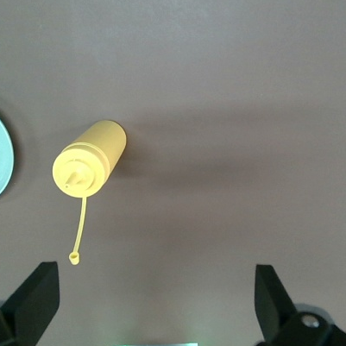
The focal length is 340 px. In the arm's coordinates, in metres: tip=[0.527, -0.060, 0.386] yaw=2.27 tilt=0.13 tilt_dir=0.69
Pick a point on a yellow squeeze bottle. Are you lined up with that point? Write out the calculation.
Yellow squeeze bottle: at (90, 167)
Where the gripper would land: (173, 128)
Offset right in the image: about -0.093 m
Offset up in the image: about -0.014 m
Image right, in the arm's axes = (cos(yaw), sin(yaw)) = (cos(2.27), sin(2.27)) = (-0.644, 0.765)
Image up, in the arm's axes = (-sin(yaw), cos(yaw)) = (-0.765, -0.644)
Move = offset right * image right + offset up * image up = -0.093 * (-0.644, 0.765) + (-0.014) * (-0.765, -0.644) = (0.071, -0.062) m
Goal = tip + move = (0.527, -0.060) + (0.071, -0.062) = (0.598, -0.122) m
Distance to move = sqrt(0.071^2 + (-0.062)^2) = 0.094 m
Lined up (within 0.02 m)? 0.094 >= 0.02, so no
